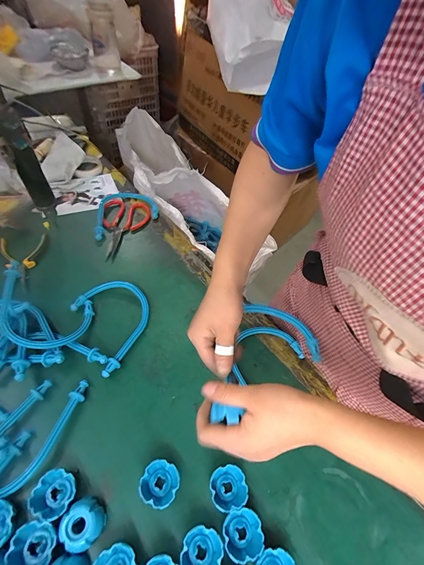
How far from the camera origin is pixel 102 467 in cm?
36.9

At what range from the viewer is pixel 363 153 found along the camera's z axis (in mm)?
194

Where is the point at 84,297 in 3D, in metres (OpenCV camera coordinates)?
(-0.240, 0.029, 0.503)

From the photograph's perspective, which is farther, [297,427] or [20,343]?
[20,343]

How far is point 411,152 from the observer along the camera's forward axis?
0.159 meters

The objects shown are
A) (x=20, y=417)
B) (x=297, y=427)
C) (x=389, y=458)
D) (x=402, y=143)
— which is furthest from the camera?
(x=20, y=417)

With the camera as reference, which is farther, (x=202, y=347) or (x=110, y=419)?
(x=110, y=419)

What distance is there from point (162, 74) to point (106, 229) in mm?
1687

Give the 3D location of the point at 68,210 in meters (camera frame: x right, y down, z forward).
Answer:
(-0.348, -0.175, 0.652)

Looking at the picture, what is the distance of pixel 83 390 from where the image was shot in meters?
0.410

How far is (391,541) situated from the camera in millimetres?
357

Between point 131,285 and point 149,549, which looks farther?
point 131,285

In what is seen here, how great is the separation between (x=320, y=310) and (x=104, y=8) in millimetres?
1600

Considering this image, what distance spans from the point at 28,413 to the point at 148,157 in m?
1.073

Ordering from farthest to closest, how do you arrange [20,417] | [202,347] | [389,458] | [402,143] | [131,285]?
[131,285] > [20,417] > [202,347] > [389,458] > [402,143]

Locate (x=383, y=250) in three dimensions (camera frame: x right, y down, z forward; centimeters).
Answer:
(11.8, -2.2, 18.4)

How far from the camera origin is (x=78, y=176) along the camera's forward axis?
2.408ft

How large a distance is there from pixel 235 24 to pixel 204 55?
386 millimetres

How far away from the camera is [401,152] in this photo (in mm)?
164

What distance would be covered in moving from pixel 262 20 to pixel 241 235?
1320mm

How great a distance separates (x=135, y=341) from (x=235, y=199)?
298 millimetres

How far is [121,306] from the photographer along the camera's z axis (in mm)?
522

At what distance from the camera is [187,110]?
1445mm
